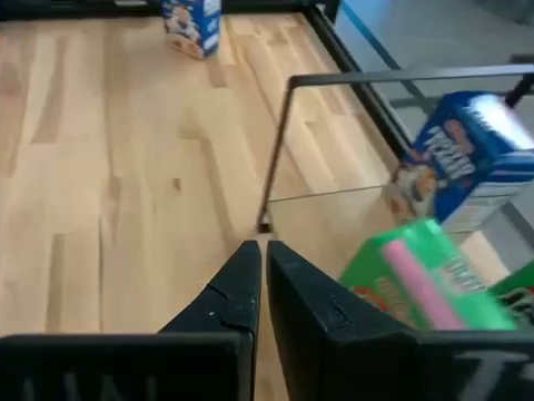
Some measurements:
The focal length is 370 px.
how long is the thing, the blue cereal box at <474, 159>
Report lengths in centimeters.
Estimated 12.3 cm.

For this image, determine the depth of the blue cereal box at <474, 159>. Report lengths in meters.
About 0.246 m from the camera.

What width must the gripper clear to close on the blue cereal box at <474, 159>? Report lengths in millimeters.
My estimate is 81 mm.

